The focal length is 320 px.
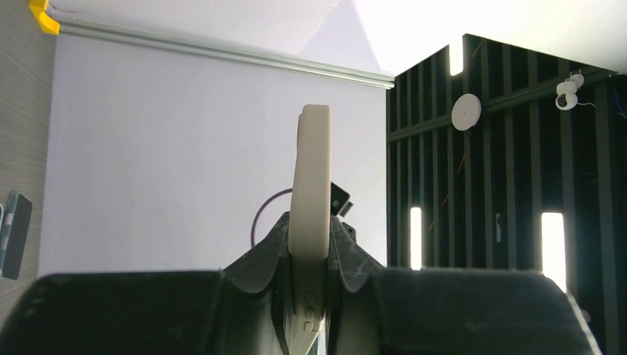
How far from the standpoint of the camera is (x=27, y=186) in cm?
61.9

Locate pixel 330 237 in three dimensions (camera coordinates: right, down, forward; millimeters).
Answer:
(6, 20, 108)

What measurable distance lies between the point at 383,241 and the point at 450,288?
3.497 feet

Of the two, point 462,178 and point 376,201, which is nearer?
point 376,201

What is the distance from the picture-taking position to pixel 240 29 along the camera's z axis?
789mm

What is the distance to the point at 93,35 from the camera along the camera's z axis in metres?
0.77

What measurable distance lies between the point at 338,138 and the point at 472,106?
4.671ft

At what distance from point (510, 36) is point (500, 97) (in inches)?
43.00

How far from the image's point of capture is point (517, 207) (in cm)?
181.6

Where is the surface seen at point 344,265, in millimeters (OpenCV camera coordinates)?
(8, 23, 85)

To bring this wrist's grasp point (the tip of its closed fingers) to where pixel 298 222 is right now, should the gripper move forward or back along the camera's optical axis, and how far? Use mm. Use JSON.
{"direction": "back", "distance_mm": 46}

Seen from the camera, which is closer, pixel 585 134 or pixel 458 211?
pixel 585 134

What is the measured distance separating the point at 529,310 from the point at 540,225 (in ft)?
6.72

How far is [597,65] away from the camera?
126.9 centimetres

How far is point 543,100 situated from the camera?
1.70m

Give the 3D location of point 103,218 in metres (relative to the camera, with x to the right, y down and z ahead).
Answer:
(-0.504, 0.096, 0.759)

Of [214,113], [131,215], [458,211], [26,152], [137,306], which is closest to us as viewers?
[137,306]

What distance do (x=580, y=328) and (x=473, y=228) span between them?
2318 millimetres

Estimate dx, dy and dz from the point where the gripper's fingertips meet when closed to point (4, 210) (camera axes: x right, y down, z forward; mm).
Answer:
(-525, 36, 392)

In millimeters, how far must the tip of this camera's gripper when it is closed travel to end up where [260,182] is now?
777

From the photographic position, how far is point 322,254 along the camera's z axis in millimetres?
99

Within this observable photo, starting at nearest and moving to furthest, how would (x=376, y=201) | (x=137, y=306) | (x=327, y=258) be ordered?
1. (x=137, y=306)
2. (x=327, y=258)
3. (x=376, y=201)

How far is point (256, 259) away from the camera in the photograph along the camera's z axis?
0.09m

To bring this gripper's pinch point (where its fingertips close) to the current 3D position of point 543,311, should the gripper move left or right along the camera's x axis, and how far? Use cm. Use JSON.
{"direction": "right", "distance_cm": 2.6}

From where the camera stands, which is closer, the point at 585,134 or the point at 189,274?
the point at 189,274

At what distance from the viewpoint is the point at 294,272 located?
100mm

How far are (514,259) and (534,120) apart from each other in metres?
0.78
